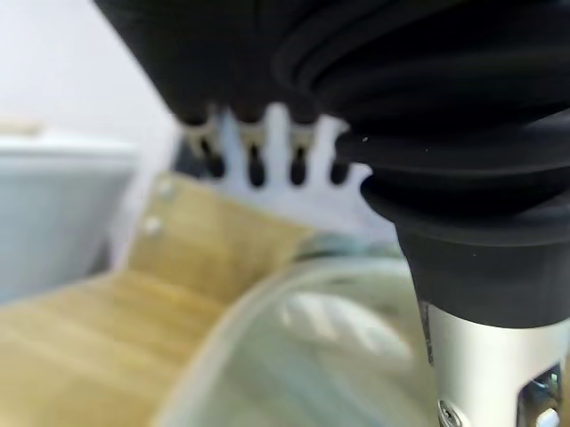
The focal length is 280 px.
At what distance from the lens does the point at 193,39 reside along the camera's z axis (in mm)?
68

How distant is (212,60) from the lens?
0.249 ft

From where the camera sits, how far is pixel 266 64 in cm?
7.4

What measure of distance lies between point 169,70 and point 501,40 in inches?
3.19

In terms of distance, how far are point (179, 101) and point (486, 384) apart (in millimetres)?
145

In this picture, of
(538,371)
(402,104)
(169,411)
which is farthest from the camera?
(169,411)

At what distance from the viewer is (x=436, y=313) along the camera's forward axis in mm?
96

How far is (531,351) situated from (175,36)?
134 millimetres

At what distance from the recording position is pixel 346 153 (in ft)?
0.24

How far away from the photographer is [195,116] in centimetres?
10.8

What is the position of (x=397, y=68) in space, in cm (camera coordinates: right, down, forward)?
(2.1, -3.2, 5.5)

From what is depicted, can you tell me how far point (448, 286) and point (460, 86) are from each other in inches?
2.22

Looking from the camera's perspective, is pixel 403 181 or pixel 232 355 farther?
pixel 232 355

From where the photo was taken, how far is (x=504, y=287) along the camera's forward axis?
2.96 inches

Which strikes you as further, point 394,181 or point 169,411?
point 169,411

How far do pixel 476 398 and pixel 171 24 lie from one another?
0.15 m

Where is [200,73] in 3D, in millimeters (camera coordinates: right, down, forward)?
(-26, -46, 82)

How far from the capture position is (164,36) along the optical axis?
0.226 feet

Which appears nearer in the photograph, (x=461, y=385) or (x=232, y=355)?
(x=461, y=385)

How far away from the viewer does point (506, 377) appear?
93 millimetres

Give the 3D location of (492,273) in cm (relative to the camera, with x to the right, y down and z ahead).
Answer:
(5.3, 1.2, 7.4)

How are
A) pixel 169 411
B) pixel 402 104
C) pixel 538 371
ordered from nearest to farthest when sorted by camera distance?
pixel 402 104 → pixel 538 371 → pixel 169 411
